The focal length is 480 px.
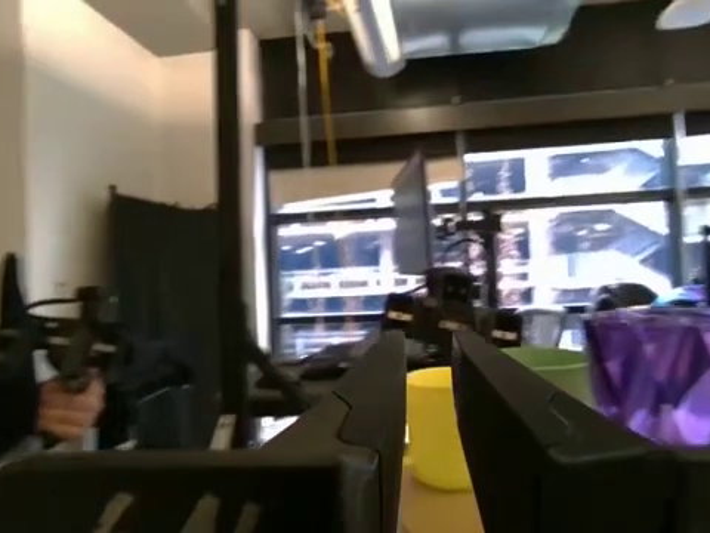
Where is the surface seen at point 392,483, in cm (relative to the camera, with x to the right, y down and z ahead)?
(0.6, 3.5, 7.6)

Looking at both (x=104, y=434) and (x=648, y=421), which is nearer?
(x=648, y=421)

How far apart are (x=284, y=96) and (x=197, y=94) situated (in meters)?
0.723

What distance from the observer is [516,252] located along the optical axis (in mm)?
3909

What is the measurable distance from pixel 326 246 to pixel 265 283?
0.615m

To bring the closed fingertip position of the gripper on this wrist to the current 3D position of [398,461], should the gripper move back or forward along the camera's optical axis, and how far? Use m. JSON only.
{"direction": "back", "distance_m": 0.026}

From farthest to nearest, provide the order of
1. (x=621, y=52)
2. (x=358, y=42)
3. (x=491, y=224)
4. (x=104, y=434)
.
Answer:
(x=621, y=52) > (x=358, y=42) > (x=491, y=224) > (x=104, y=434)

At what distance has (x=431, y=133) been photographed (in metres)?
3.992

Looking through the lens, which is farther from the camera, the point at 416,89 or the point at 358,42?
the point at 416,89

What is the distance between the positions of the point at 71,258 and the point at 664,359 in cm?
348.0

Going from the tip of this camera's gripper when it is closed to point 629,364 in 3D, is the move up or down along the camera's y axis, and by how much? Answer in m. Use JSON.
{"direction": "down", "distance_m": 0.023}

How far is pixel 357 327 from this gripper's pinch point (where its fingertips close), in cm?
403.2

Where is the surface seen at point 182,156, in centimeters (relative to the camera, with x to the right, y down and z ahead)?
(-133.2, -85.9, 382.7)

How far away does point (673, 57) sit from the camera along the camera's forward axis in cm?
352.3

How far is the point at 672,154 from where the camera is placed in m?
3.663

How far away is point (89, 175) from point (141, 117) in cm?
69.3

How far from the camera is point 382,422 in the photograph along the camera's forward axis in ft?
0.213

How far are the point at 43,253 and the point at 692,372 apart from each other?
336.6 cm

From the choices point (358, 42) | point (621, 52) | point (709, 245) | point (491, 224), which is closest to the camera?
point (491, 224)

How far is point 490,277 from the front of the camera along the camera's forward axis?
1615mm

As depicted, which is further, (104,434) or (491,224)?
(491,224)

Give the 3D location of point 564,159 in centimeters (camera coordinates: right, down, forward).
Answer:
(173.1, -88.6, 384.0)

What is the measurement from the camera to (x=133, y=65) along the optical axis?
143.32 inches

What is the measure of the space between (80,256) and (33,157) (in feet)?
2.118

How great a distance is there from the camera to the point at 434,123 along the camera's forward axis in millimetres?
3899

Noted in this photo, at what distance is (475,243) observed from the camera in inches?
60.38

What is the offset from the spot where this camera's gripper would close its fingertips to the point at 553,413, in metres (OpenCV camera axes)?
(0.010, 0.002, -0.043)
